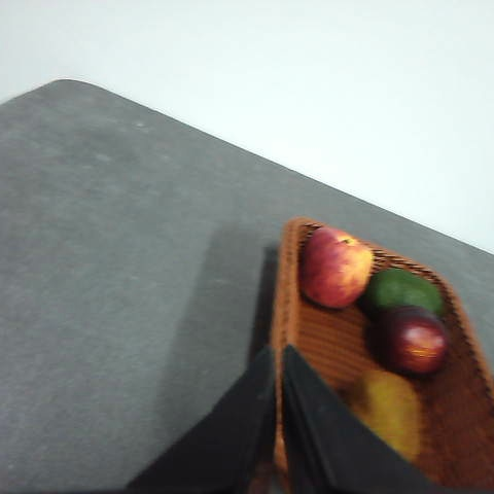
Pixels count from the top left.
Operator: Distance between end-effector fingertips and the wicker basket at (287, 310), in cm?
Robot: It measures 22.8 centimeters.
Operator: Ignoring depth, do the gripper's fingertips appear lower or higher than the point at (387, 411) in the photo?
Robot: In the photo, the gripper's fingertips appear higher than the point at (387, 411).
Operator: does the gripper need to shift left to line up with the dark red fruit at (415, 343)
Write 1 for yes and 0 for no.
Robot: 0
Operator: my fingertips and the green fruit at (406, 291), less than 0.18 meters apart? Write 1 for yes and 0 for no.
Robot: 0
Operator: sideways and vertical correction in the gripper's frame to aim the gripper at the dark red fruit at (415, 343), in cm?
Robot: It's 11.3 centimeters right and 14.3 centimeters down.
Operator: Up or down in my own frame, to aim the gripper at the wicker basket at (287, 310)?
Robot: For pointing at the wicker basket at (287, 310), the required vertical shift in the gripper's own frame is down.
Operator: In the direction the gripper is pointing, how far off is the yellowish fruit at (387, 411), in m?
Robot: Roughly 0.147 meters.
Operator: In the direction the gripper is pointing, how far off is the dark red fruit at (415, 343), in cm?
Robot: About 23.6 centimeters, forward only.
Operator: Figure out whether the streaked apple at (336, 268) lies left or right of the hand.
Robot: It's right for the streaked apple at (336, 268).
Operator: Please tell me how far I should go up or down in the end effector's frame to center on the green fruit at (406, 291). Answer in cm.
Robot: The gripper's vertical error to the green fruit at (406, 291), expressed in its own frame, is 12.8 centimeters down.
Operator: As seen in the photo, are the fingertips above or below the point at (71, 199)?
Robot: In the photo, the fingertips are below the point at (71, 199).
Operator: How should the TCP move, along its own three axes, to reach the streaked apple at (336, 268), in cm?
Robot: Go 5.0 centimeters right, 9.5 centimeters down and 28.5 centimeters forward.
